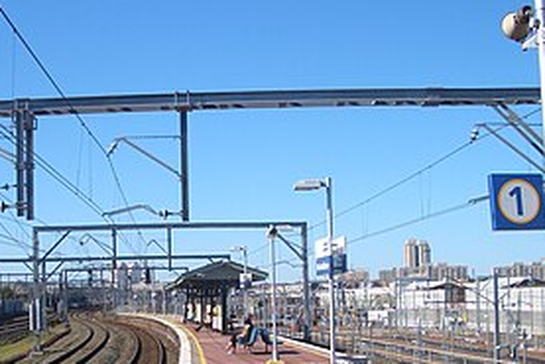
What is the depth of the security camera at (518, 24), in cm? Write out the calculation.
Edge pixels: (520, 7), (520, 43)
Actual span ≈ 25.3 cm
Span in the image = 43 - 7 = 36 px
Focal length ≈ 780 px
Distance from the camera = focal length · actual span / span in the image = 780 · 25.3 / 36 = 548.2 cm
